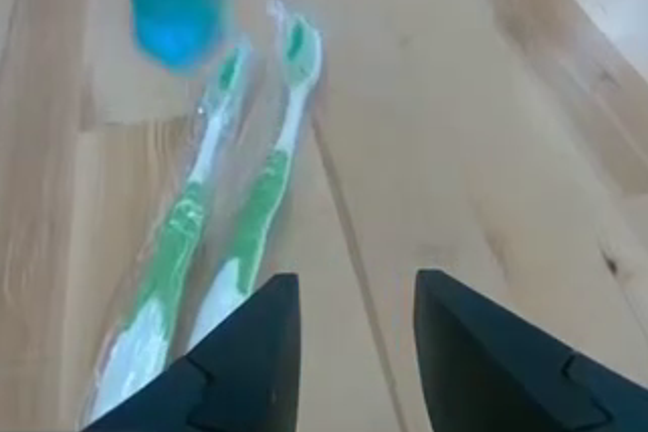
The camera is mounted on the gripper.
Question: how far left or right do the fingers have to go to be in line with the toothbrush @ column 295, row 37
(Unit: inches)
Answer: Left: 0.5 inches

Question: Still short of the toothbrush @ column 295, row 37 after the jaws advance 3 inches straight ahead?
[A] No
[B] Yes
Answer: [B] Yes

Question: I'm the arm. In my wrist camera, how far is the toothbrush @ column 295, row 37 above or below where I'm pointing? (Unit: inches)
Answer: Up: 0.8 inches

